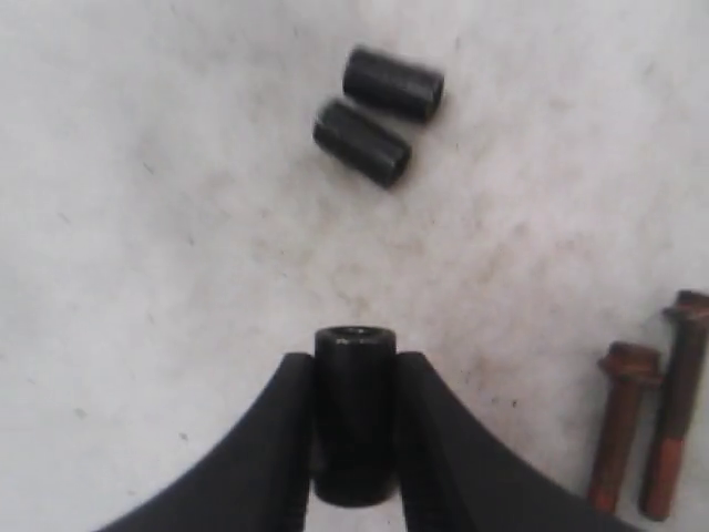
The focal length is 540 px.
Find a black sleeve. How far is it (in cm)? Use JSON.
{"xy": [355, 421], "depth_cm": 10.6}
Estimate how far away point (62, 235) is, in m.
0.234
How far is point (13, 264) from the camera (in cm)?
23.8
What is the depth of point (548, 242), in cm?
19.6
